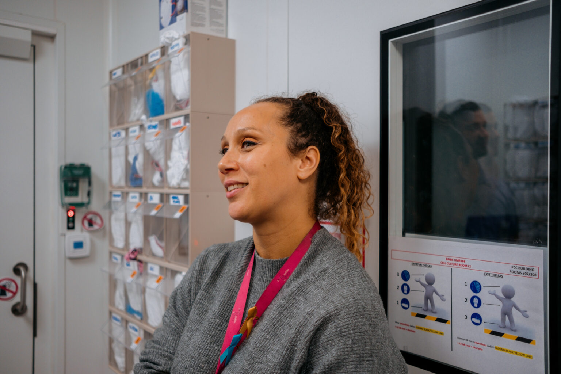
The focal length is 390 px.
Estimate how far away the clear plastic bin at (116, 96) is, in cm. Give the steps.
Endpoints: (116, 67), (116, 125)
Actual span ~ 35.6 cm
Span in the image = 125 - 67 = 58 px
Depth = focal length * actual span / span in the image = 390 * 35.6 / 58 = 239.4 cm
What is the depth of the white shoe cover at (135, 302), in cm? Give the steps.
Endpoints: (134, 281), (136, 318)
Actual span ~ 21.0 cm
Span in the image = sqrt((136 - 134)**2 + (318 - 281)**2) = 37 px
Depth = focal length * actual span / span in the image = 390 * 21.0 / 37 = 221.4 cm
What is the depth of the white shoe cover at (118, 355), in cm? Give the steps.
Endpoints: (115, 339), (122, 372)
Actual span ~ 21.0 cm
Span in the image = sqrt((122 - 115)**2 + (372 - 339)**2) = 34 px
Depth = focal length * actual span / span in the image = 390 * 21.0 / 34 = 240.9 cm
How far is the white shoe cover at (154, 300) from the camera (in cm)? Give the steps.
Endpoints: (153, 275), (156, 326)
Actual span ~ 26.2 cm
Span in the image = sqrt((156 - 153)**2 + (326 - 275)**2) = 51 px
Depth = focal length * actual span / span in the image = 390 * 26.2 / 51 = 200.4 cm
